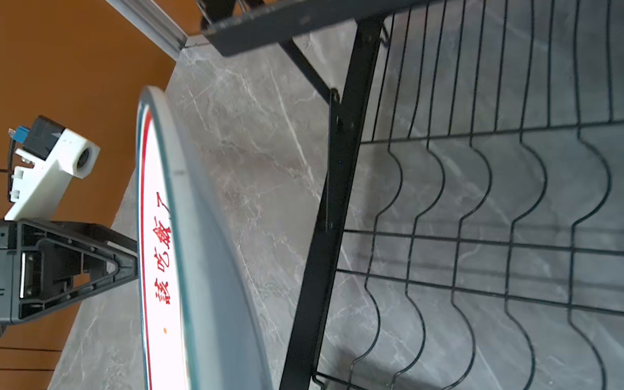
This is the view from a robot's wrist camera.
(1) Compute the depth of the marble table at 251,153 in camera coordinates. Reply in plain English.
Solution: Close to 49.7 centimeters.
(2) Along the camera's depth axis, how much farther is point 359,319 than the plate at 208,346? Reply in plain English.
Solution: 28.5 centimeters more distance.
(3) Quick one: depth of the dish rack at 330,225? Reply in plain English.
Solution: 33.1 centimeters, roughly.
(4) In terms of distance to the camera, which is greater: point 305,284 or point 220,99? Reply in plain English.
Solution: Probably point 220,99.
